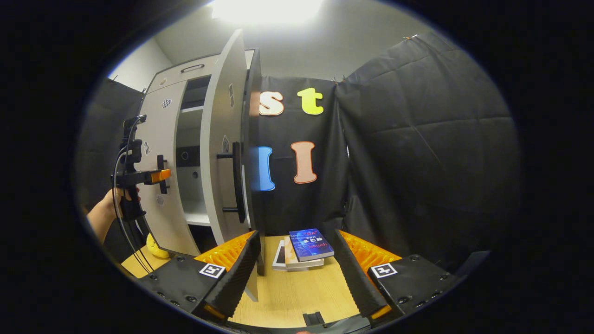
### Estimate the distance between the camera and the surface at [215, 145]. Measure in centimeters.
~19.6cm.

### The surface at [183, 199] is less than 35cm from camera, true?
No.

### Distance, the surface at [183, 199] to the surface at [323, 114]? Measure in centimeters.
~115.7cm.

### Guess how far the surface at [170, 146] is from the lens. Measure in centimeters.
~35.2cm.

### Taking 250cm as the threshold, is the surface at [323, 114] beyond it from the camera?
No.

### How far off is the surface at [268, 204] from whoever took this picture? Measure in centimeters.
~100.1cm.

### Distance of the surface at [268, 204] relative to the surface at [170, 146]? Measure in centimeters.
~77.4cm.

